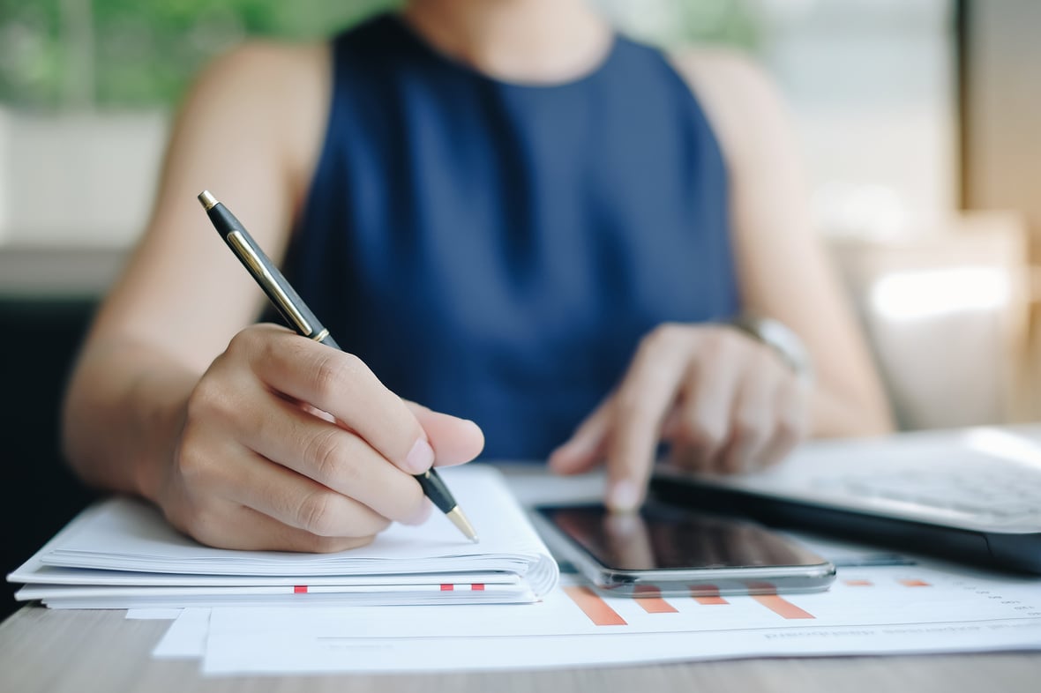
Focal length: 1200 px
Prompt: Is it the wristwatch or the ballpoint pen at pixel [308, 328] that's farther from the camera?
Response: wristwatch

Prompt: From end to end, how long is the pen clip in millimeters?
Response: 38

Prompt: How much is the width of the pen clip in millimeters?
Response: 4

